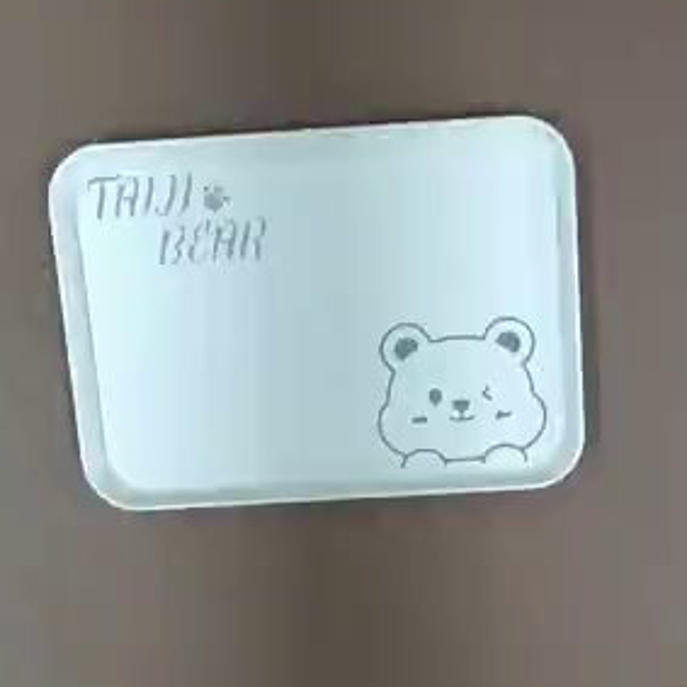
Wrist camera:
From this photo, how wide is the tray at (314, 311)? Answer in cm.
About 31.2 cm.

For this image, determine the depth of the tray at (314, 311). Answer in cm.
About 56.4 cm.

